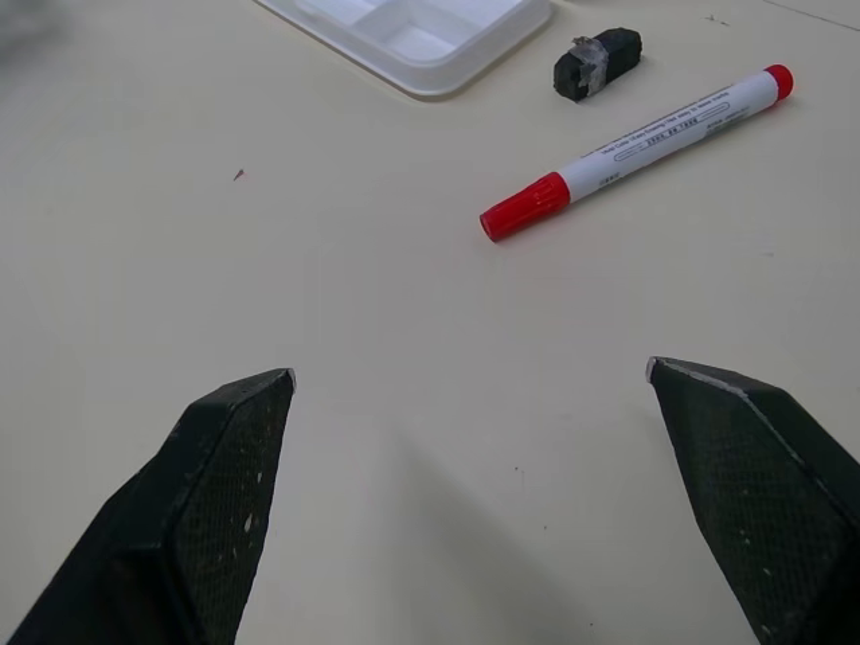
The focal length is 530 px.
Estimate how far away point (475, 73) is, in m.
0.25
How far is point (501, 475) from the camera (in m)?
0.15
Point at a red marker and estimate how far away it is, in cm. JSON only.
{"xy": [632, 148], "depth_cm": 20.1}
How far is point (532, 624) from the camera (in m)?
0.13
